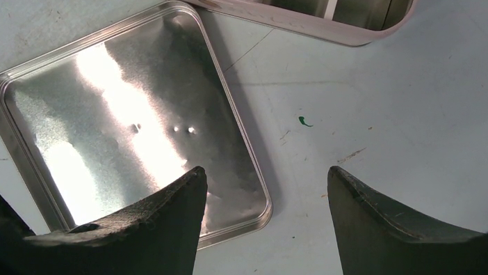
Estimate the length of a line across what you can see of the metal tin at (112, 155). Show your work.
Actual size ≈ 18.7 cm
Opposite edges: (30, 189), (234, 106)
Size in the image = √((234 − 30)² + (189 − 106)²) = 220 px
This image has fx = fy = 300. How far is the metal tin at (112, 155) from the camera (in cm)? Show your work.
Distance = focal length × actual size ÷ size in the image = 300 × 18.7 ÷ 220 = 25.5 cm
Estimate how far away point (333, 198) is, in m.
0.14
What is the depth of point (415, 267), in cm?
6.0
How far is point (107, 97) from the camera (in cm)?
23.7
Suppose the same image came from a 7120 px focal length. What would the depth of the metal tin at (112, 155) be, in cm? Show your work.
Distance = focal length × actual size ÷ size in the image = 7120 × 18.7 ÷ 220 = 605.2 cm
